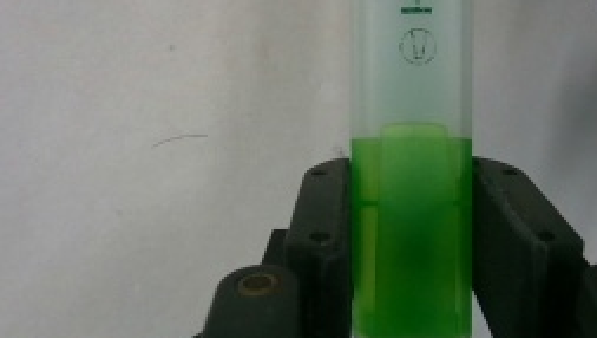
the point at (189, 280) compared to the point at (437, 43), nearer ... point at (437, 43)
